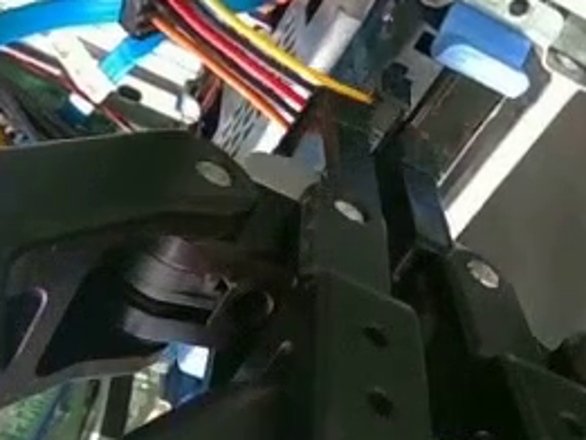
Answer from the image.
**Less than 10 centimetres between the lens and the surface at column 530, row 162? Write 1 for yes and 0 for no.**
0

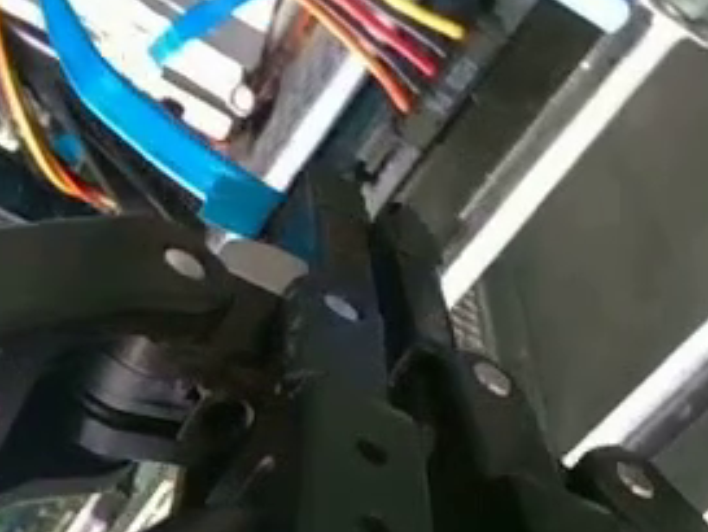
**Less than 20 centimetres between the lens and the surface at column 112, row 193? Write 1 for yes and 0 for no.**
0

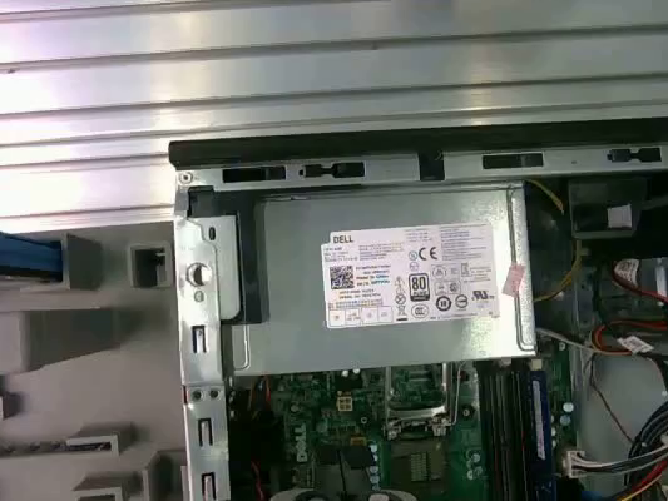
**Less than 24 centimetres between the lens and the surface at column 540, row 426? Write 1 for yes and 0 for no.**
0

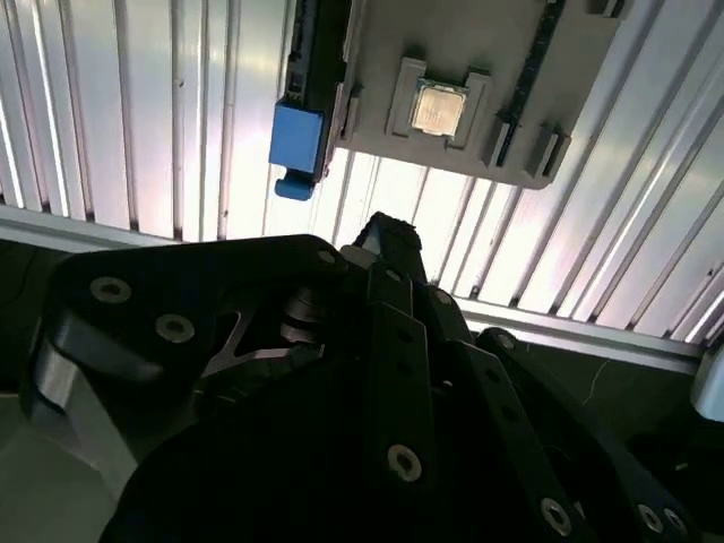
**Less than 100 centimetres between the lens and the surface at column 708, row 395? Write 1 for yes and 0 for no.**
1

